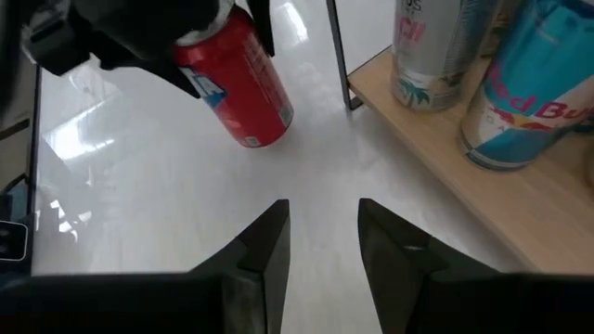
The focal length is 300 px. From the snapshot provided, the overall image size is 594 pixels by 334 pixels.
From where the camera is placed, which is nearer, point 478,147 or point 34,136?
point 478,147

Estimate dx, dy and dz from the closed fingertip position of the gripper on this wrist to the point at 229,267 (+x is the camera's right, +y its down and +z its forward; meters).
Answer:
(-0.023, 0.002, -0.048)

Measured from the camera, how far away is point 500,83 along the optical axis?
0.150 metres

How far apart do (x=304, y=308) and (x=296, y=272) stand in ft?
0.097

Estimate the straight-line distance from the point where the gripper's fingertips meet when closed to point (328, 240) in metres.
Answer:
0.164

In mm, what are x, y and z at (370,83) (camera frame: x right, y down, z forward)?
(67, -72, 262)

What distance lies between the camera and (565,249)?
18.5 centimetres

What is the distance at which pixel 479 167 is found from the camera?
21.4cm

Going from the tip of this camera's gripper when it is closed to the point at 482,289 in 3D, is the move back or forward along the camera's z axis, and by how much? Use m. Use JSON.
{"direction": "back", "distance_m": 0.060}

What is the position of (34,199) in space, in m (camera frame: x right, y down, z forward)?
(-0.322, 0.042, 0.372)

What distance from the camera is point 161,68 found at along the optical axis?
0.197m

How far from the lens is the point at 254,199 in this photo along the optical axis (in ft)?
0.981

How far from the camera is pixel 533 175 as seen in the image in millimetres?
204

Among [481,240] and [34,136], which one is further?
[34,136]

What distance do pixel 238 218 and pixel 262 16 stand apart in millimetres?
181

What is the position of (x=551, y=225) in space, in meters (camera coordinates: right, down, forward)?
(0.165, 0.038, 0.191)

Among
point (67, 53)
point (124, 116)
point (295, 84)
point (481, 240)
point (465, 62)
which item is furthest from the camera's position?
point (124, 116)

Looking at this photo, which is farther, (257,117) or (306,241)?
(306,241)

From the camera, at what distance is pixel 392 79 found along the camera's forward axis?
24.2cm

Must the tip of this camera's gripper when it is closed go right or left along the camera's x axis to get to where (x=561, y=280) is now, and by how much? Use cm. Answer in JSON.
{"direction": "right", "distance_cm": 2.3}

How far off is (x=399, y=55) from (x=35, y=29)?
0.685 ft

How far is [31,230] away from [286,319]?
1.048 feet

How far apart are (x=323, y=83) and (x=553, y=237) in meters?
0.238

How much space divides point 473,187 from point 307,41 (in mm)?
249

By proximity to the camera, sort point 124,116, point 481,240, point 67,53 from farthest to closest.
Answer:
point 124,116
point 481,240
point 67,53

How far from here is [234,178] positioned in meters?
0.314

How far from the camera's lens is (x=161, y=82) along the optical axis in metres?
0.398
